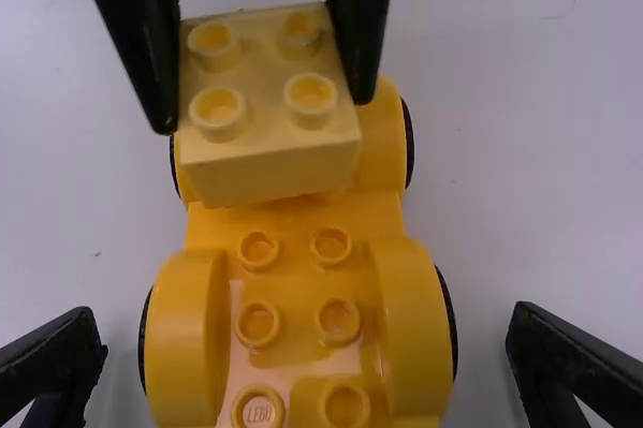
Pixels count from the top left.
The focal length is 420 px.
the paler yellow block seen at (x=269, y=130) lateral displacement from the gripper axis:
Left: 0.6 cm.
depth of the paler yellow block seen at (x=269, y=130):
7.5 cm.
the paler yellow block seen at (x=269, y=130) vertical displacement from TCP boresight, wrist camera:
Up: 4.7 cm.
